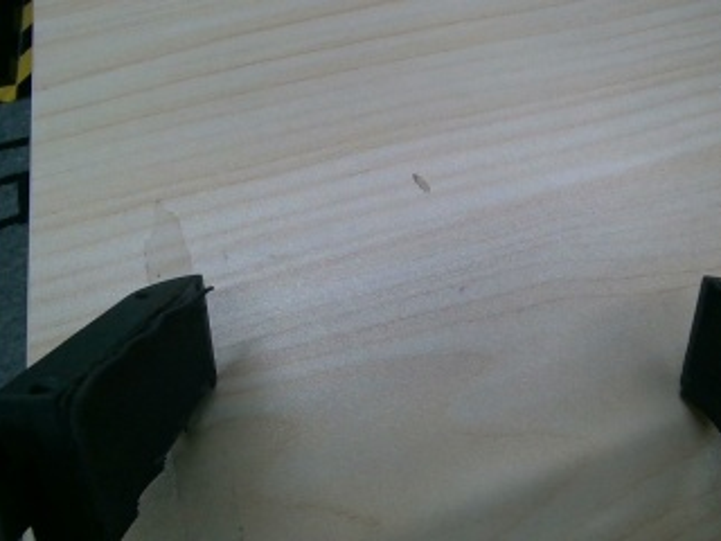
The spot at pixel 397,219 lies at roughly 11.4 cm from the camera.
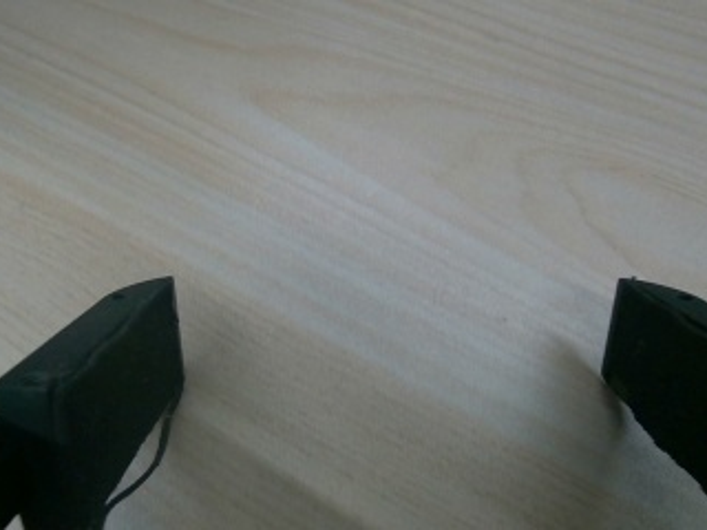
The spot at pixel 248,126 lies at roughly 13.1 cm from the camera.
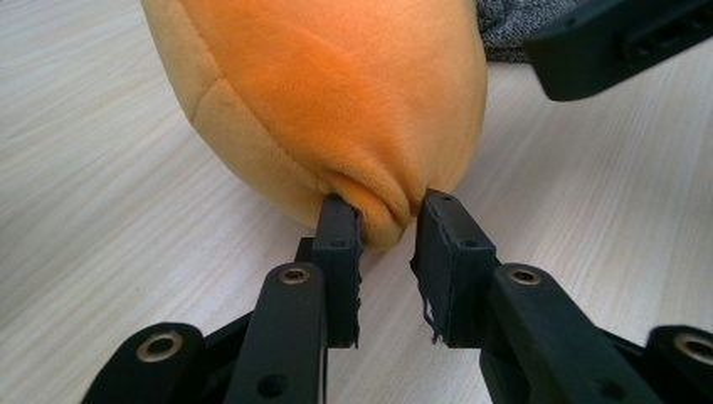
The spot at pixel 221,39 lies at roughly 10.1 cm from the camera.
